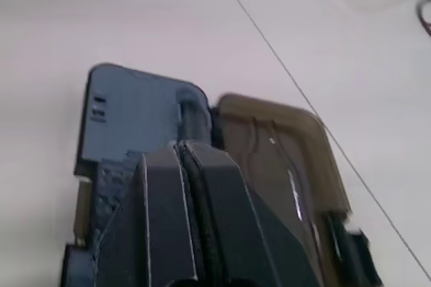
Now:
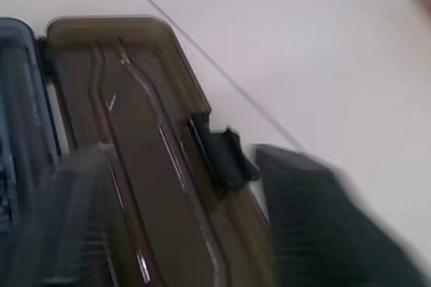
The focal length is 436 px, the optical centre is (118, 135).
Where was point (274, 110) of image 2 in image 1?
[408, 232]
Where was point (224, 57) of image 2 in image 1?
[364, 167]
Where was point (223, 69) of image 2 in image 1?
[362, 179]
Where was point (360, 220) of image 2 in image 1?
on the gripper
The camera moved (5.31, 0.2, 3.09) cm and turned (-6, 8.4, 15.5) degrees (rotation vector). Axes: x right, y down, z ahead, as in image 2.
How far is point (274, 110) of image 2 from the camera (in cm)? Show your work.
In image 1: (408, 232)
Lens distortion: too large to triangulate
Depth by eye: about 28.1 cm
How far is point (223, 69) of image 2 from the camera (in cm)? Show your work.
In image 1: (362, 179)
Lens distortion: small
Without the rotation = (362, 179) rotated by (6, -8.4, -15.5) degrees = (282, 78)
Shift in x = 282 - 223 = 59 px
Pixels from centre = 282 - 118 = 164 px
Depth = (focal length * move right - pixels from centre * move ahead) / shift = (436 * 5.31 - 164 * 3.09) / 59 = (2315.16 - 506.76) / 59 = 1808.4 / 59 = 30.7 cm
